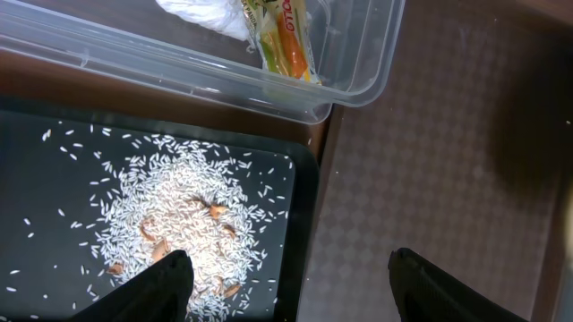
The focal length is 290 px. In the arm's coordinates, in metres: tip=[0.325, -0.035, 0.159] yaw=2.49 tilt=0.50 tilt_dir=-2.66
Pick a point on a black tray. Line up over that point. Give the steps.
Black tray: at (42, 174)
Going straight down, the gripper lands at: (245, 199)
Error right in the image ≈ -0.156 m
Error up in the image ≈ 0.021 m
Image right, in the arm's axes = (cos(yaw), sin(yaw)) = (cos(2.49), sin(2.49)) = (-0.795, 0.606)
Image up, in the arm's axes = (-sin(yaw), cos(yaw)) = (-0.606, -0.795)
Move = error right × image right + error up × image up = -0.156 × (-0.795, 0.606) + 0.021 × (-0.606, -0.795) = (0.111, -0.111) m
Goal = tip + move = (0.325, -0.035) + (0.111, -0.111) = (0.436, -0.146) m
Distance to move = √(0.111² + (-0.111)²) = 0.157 m
Lined up to begin with (within 0.02 m)? 0.157 ≥ 0.02, so no
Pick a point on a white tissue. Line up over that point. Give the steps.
White tissue: at (208, 16)
Going straight down, the gripper lands at: (245, 199)
Error right in the image ≈ -0.032 m
Error up in the image ≈ 0.143 m
Image right, in the arm's axes = (cos(yaw), sin(yaw)) = (cos(2.49), sin(2.49)) = (-0.795, 0.606)
Image up, in the arm's axes = (-sin(yaw), cos(yaw)) = (-0.606, -0.795)
Move = error right × image right + error up × image up = -0.032 × (-0.795, 0.606) + 0.143 × (-0.606, -0.795) = (-0.061, -0.133) m
Goal = tip + move = (0.325, -0.035) + (-0.061, -0.133) = (0.264, -0.168) m
Distance to move = √((-0.061)² + (-0.133)²) = 0.146 m
Lined up to begin with (within 0.02 m)? 0.146 ≥ 0.02, so no
